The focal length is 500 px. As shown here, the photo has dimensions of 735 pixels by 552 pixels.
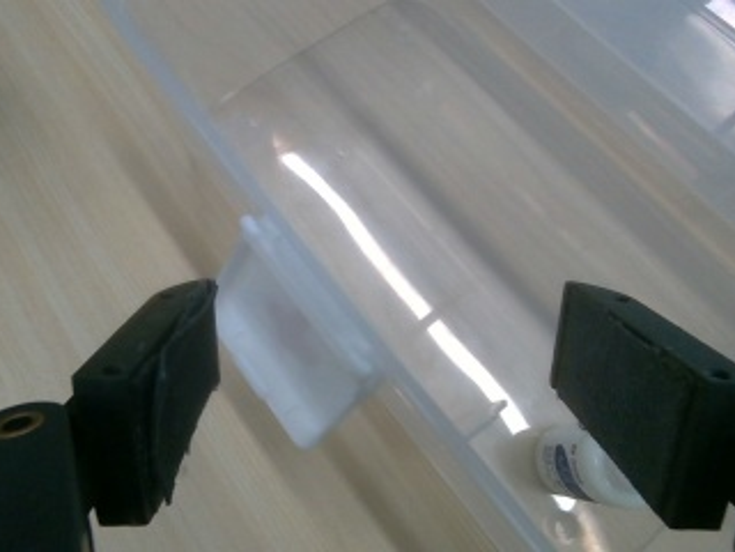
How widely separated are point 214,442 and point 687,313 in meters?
0.237

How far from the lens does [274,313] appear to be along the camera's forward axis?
176 millimetres

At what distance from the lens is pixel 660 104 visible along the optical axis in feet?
0.961

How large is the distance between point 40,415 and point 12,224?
242 millimetres

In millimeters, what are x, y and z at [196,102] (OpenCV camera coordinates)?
(-98, -99, 280)

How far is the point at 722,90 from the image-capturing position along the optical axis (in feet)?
0.978

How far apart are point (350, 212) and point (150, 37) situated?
16.7cm

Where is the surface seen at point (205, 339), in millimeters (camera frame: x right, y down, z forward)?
(-30, 12, 90)

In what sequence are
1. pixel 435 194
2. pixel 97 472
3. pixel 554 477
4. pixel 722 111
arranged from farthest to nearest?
1. pixel 722 111
2. pixel 435 194
3. pixel 554 477
4. pixel 97 472

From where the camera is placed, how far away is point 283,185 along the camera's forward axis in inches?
10.48

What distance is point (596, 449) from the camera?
0.182m

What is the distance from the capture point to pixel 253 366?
0.183 metres

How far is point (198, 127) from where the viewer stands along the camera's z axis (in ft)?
0.899

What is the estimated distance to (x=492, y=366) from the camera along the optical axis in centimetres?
24.2

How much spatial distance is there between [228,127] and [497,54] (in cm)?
16.3

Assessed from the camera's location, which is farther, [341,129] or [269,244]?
[341,129]

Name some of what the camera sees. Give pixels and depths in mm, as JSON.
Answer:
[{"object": "small white bottle", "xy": [577, 468], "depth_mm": 189}]
